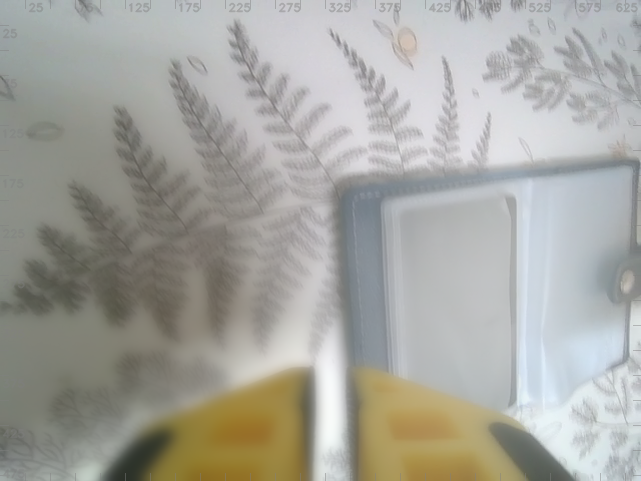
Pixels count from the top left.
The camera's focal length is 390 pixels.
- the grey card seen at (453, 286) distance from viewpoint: 13.9 cm.
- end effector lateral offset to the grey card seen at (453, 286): 4.4 cm to the right.
